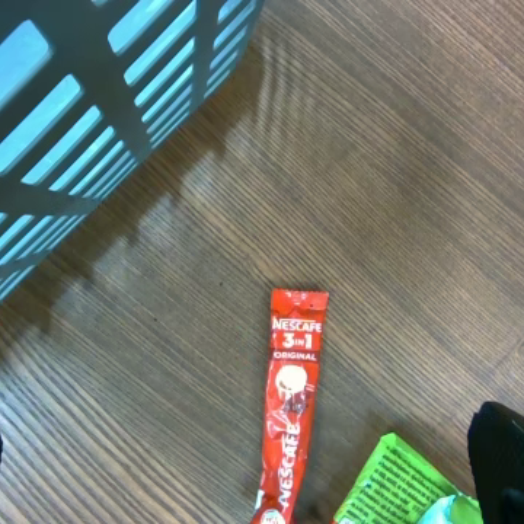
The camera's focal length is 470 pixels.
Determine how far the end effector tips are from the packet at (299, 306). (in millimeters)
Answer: 194 mm.
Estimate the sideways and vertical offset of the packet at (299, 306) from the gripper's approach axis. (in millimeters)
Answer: 37 mm right; 77 mm down.
